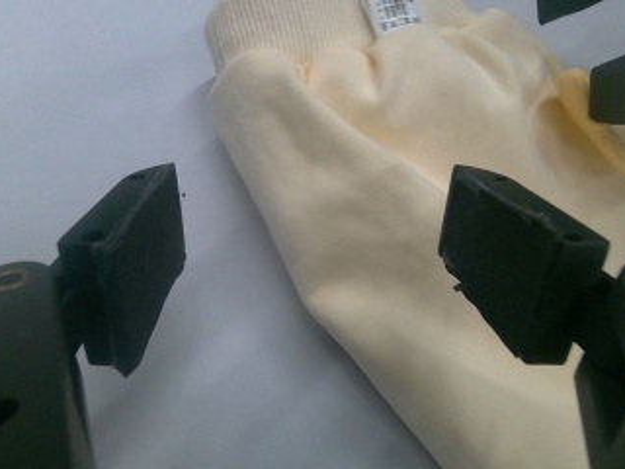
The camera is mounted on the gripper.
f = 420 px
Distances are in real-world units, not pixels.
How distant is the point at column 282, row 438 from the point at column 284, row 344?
2.7 centimetres
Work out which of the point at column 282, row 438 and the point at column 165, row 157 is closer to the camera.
the point at column 282, row 438
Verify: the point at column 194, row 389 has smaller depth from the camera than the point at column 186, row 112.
yep
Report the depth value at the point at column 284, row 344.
13.5 centimetres
